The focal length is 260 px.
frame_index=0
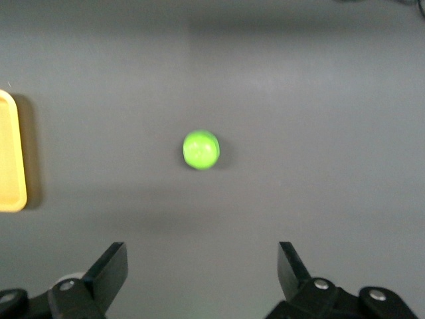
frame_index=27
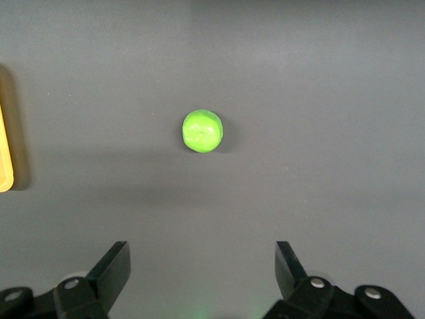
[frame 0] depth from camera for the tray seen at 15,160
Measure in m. The camera is 0.581m from the tray seen at 15,160.
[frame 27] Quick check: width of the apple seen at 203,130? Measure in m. About 0.074m across.
